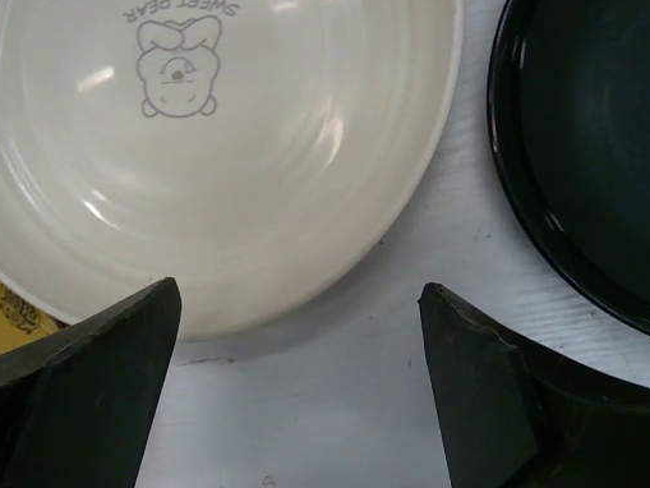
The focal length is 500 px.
Does the camera see point [92, 475] at a greater distance than point [227, 10]? Answer: no
depth from camera for point [152, 61] Answer: Maybe 18.5cm.
what depth is point [45, 261] at Answer: About 18.5cm from the camera.
farther from camera: point [35, 64] than point [512, 459]? Answer: yes
How far does the camera sit from point [308, 477]? Answer: It's 18.3cm away.
how far is it point [512, 459] to point [45, 261] Answer: About 17.4cm apart.
What's the distance between point [35, 64] and point [308, 477]? Answer: Roughly 19.2cm in a straight line.
